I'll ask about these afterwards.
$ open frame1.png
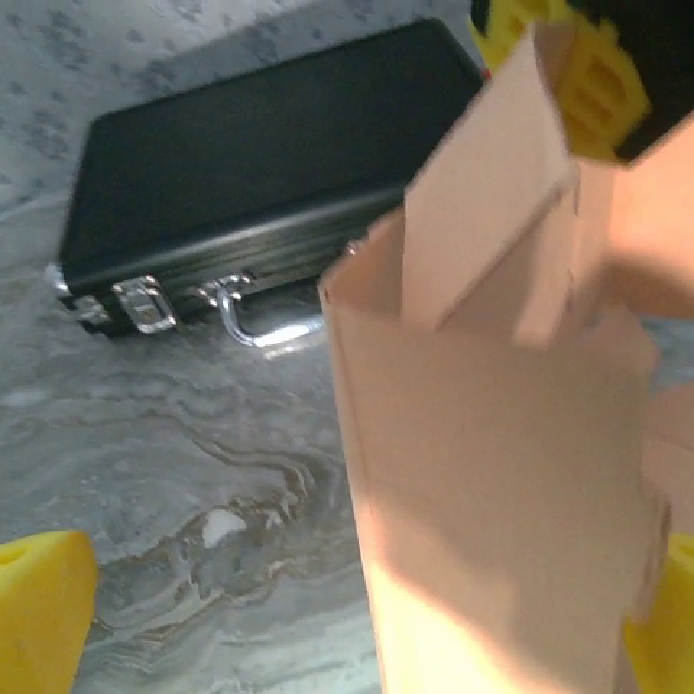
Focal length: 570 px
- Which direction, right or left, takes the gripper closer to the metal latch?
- left
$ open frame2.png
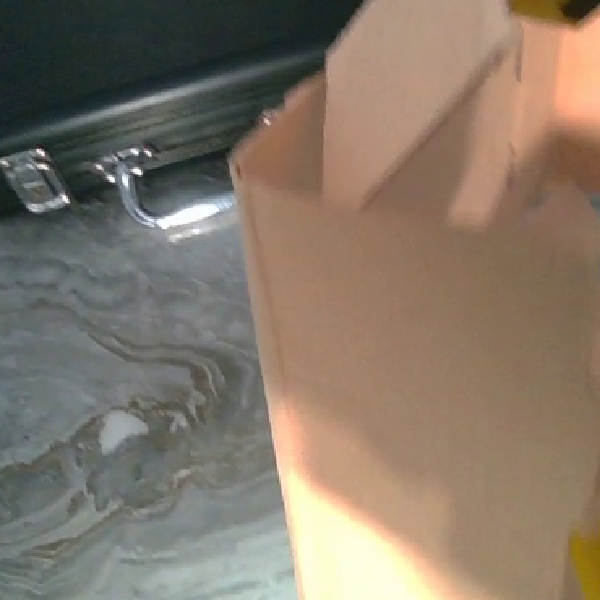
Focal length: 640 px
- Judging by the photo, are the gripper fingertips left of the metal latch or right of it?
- right
